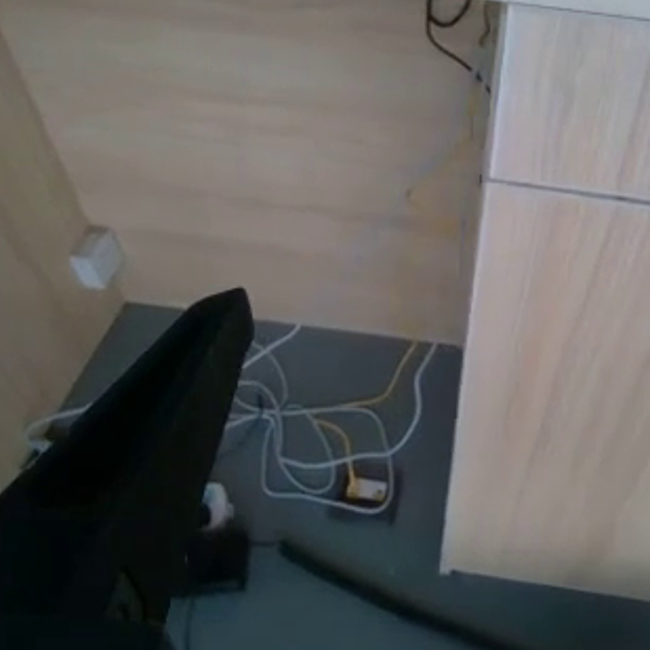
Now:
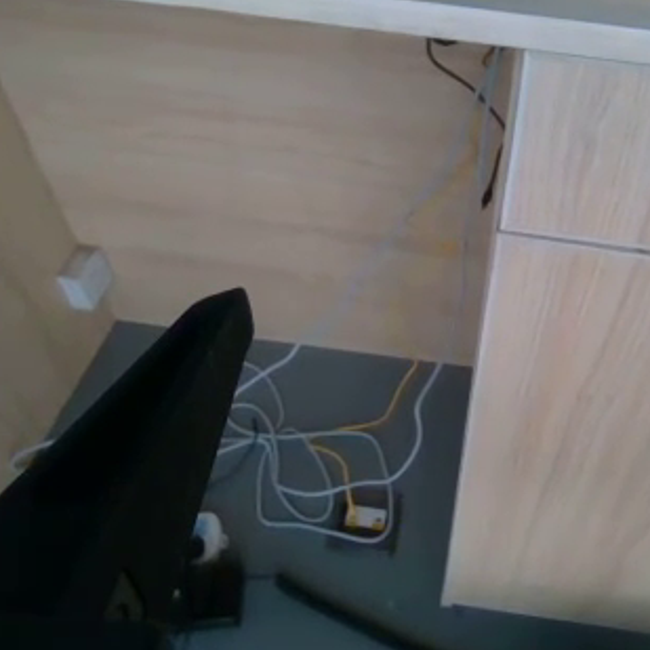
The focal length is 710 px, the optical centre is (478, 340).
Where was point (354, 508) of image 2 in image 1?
[355, 480]
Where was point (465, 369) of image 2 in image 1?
[459, 345]
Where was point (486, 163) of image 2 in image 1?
[480, 136]
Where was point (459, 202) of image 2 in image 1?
[456, 181]
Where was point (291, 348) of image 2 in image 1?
[292, 327]
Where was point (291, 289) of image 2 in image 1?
[294, 269]
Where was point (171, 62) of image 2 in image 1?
[180, 44]
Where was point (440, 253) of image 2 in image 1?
[439, 232]
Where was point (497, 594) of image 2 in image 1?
[493, 557]
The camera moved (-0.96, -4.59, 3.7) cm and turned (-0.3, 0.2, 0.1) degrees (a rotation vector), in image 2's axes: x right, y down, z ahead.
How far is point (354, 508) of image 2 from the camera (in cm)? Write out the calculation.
Match in image 1: (355, 480)
Lens distortion: small
Without the rotation = (355, 480) rotated by (0.3, -0.2, -0.1) degrees = (353, 476)
Disparity in y = 476 - 508 = -32 px
Pixels from centre = 476 - 340 = 136 px
Depth = (focal length × move down - pixels from centre × move ahead) / disparity = (710 × (-4.59) - 136 × 3.7) / (-32) = (-3258.9 - 503.2) / (-32) = -3762.1 / (-32) = 117.6 cm
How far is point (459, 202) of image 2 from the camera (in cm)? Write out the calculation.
Match in image 1: (456, 181)
Lens distortion: small
Without the rotation = (456, 181) rotated by (0.3, -0.2, -0.1) degrees = (453, 177)
Disparity in y = 177 - 202 = -25 px
Pixels from centre = 177 - 340 = -163 px
Depth = (focal length × move down - pixels from centre × move ahead) / disparity = (710 × (-4.59) - (-163) × 3.7) / (-25) = (-3258.9 - (-603.1)) / (-25) = -2655.8 / (-25) = 106.2 cm
